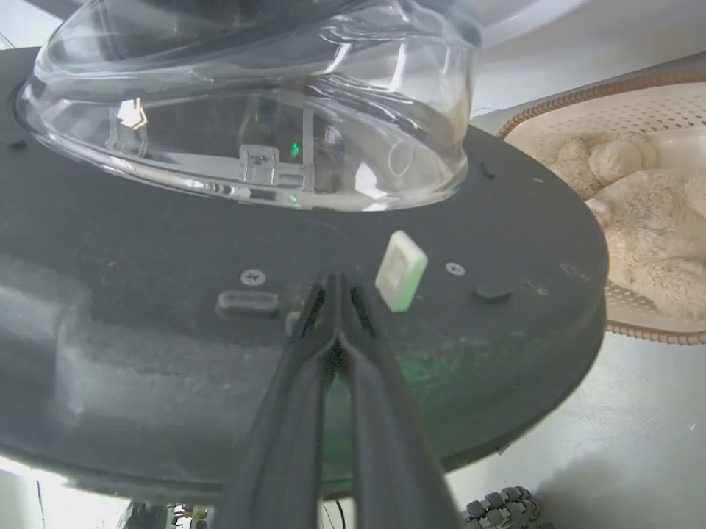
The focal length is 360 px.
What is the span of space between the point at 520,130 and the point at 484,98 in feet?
0.381

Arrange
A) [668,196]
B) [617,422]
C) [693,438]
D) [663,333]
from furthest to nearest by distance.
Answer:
[617,422] → [693,438] → [668,196] → [663,333]

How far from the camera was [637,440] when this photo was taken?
0.497 metres

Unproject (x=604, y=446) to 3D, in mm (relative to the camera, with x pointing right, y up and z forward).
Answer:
(363, -263, 535)

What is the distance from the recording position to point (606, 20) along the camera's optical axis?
0.328 m

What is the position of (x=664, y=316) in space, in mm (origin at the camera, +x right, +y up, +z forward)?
(304, -51, 365)

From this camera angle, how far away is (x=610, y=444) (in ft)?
1.732

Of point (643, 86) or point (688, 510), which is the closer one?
point (643, 86)

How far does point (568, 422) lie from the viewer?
583mm

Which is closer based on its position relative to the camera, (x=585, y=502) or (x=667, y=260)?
(x=667, y=260)

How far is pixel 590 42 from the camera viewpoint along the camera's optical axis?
37.2 cm

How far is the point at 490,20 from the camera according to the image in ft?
1.142

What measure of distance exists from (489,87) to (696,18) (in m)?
0.228

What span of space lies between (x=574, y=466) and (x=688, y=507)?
0.149 m

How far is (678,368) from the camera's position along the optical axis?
45.4 cm

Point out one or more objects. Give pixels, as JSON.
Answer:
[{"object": "clear bulging glass bowl", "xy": [257, 110]}]

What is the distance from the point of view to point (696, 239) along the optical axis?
379mm

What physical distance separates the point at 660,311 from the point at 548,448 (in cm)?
35.5
